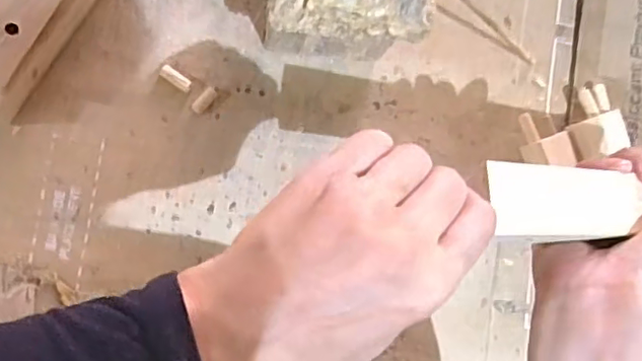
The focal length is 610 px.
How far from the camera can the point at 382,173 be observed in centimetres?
23.5

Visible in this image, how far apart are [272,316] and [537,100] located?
44.1 centimetres

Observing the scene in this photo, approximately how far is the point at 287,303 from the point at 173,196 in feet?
1.012

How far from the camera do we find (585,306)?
29.5 centimetres

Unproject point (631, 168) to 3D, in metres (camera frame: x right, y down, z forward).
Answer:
(0.158, -0.006, 0.322)

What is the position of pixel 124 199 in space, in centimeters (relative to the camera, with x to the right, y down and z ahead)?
(-16.2, 1.6, 49.7)

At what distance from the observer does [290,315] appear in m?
0.220

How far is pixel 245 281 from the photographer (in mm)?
225

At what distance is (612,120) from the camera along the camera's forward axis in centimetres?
56.0

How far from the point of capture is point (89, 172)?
0.493 metres

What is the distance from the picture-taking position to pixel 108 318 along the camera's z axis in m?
0.223

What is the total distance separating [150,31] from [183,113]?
7.5 cm

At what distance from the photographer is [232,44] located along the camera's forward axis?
0.533m

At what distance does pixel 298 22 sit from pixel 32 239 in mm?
273

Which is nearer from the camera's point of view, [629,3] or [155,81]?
[155,81]

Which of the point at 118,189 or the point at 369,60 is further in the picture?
the point at 369,60

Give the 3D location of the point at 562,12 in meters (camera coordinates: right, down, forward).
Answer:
(0.227, -0.158, 0.597)

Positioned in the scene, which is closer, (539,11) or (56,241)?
(56,241)

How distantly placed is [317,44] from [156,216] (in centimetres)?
19.9

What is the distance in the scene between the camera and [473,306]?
1.780 ft

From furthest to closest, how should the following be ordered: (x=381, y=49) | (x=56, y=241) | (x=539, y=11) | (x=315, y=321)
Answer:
1. (x=539, y=11)
2. (x=381, y=49)
3. (x=56, y=241)
4. (x=315, y=321)

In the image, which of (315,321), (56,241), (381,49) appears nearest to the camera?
(315,321)

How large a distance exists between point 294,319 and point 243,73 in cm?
34.7
